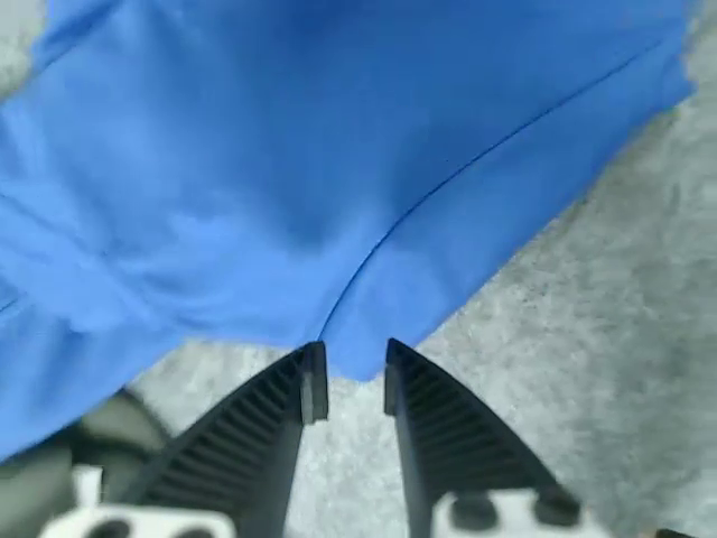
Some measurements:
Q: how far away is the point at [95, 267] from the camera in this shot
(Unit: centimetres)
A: 16.3 cm.
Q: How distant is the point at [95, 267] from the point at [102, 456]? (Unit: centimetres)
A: 7.2 cm.
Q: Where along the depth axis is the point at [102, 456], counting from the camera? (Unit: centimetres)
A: 18.3 cm.
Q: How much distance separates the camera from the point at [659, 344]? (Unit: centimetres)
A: 17.8 cm.
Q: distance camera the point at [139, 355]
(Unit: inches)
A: 7.0 in.
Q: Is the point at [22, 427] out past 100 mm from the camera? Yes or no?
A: Yes.
